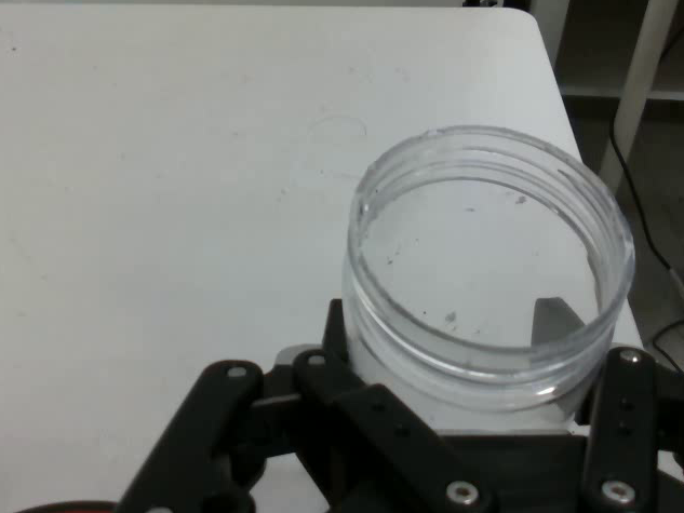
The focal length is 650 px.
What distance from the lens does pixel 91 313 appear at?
391mm

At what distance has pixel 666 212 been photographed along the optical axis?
1.201 meters

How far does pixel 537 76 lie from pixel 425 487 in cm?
50.9

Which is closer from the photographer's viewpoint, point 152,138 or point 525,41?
point 152,138

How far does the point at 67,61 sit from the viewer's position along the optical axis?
1.920 ft

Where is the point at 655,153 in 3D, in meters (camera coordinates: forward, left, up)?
(1.314, -0.624, 0.205)

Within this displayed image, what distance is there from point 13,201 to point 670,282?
3.243 ft

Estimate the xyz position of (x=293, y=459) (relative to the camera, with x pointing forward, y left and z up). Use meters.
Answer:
(0.324, 0.024, -0.100)

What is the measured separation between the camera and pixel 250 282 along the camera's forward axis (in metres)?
0.403

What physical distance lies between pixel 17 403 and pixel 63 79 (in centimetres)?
32.1

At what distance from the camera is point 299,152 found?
0.487 m

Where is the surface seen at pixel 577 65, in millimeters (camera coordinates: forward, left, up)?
(1148, -410, 334)

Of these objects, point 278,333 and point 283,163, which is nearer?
point 278,333

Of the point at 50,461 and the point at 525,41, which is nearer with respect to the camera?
the point at 50,461

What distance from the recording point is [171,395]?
35.1 cm

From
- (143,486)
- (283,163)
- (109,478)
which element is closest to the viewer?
(143,486)

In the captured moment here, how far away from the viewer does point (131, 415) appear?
34.4 centimetres

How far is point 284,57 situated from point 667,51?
72.8cm

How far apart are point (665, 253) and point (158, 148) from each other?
94.5 cm

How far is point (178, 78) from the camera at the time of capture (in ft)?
1.837

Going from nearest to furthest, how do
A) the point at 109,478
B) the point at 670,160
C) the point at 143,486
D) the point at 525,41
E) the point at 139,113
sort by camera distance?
the point at 143,486, the point at 109,478, the point at 139,113, the point at 525,41, the point at 670,160

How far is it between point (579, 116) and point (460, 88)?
0.952m

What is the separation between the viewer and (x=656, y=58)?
94.5 centimetres
